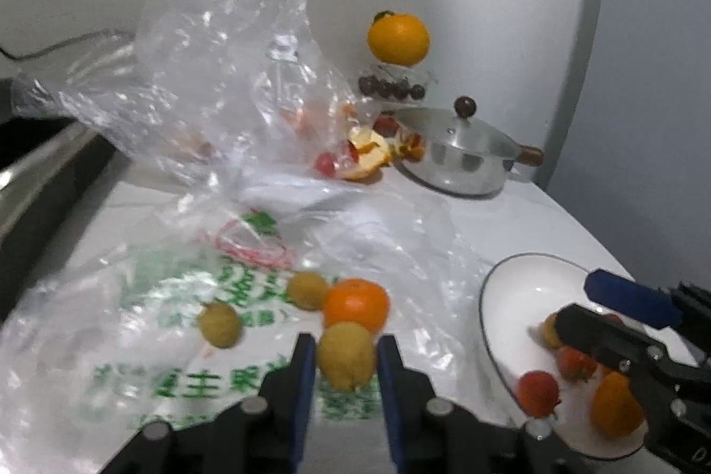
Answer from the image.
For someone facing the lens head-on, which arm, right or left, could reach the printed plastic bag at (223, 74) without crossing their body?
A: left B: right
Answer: B
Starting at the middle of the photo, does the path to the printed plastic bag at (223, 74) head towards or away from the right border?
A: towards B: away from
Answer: B
